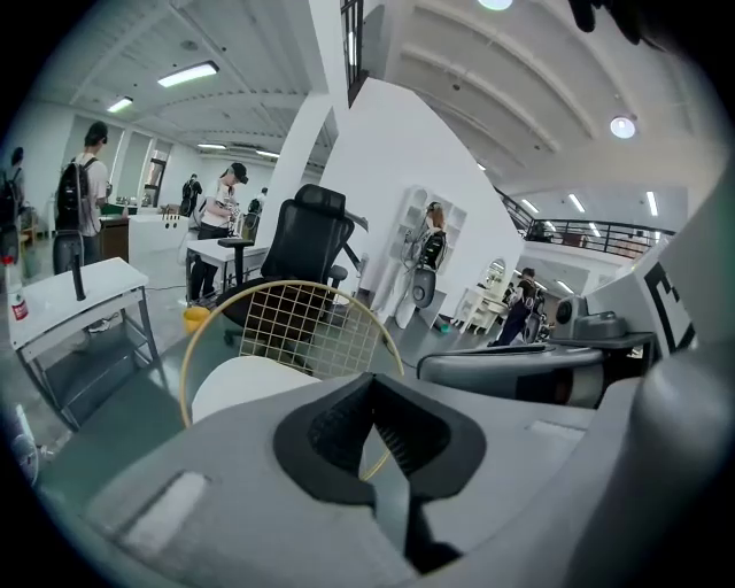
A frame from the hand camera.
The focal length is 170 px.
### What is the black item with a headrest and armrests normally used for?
Sitting at a desk

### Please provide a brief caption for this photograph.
Fisheye view of a busy indoor workspace

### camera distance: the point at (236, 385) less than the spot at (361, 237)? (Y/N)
Y

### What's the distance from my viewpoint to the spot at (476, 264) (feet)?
From the viewpoint of this photo, the spot at (476, 264) is 9.0 feet away.

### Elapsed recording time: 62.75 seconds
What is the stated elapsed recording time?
62.75 seconds

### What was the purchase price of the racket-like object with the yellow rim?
The photograph does not show its price, so it cannot be determined.

